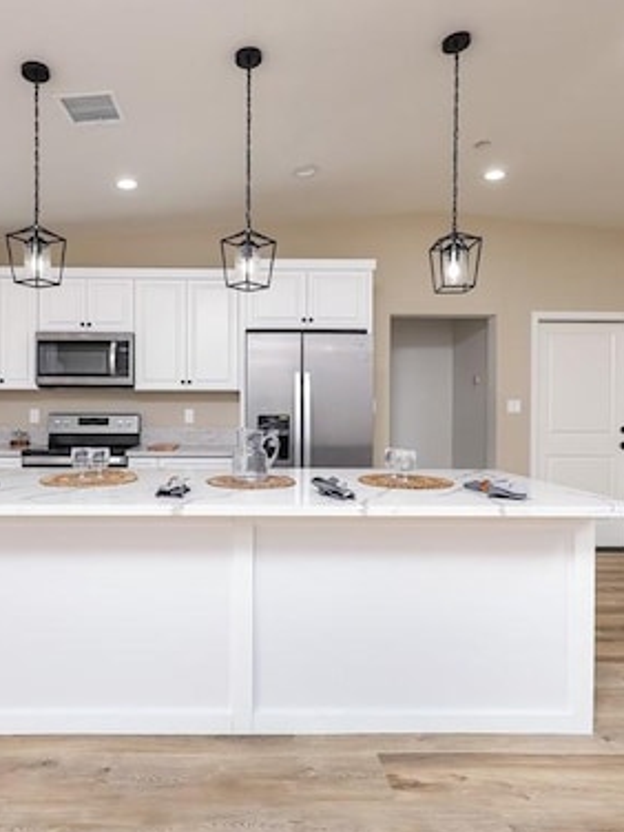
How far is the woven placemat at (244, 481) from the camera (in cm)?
237.1
